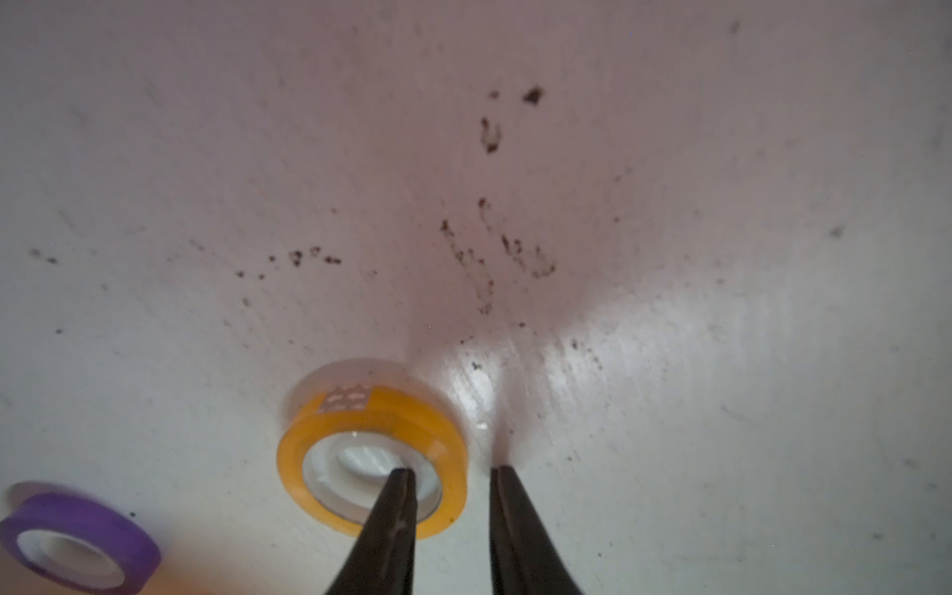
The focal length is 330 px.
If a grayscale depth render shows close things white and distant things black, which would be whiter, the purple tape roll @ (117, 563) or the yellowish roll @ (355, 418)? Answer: The yellowish roll
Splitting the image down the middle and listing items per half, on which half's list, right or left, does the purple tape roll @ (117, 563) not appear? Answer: Right
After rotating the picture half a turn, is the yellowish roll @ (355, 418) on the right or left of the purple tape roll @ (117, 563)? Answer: Left
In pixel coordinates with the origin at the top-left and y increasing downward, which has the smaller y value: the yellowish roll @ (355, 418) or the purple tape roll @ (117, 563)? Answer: The yellowish roll
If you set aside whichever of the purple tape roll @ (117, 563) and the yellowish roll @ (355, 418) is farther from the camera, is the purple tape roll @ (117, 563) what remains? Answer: No
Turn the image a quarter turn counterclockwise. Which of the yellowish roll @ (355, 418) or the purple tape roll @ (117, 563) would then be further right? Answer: The purple tape roll
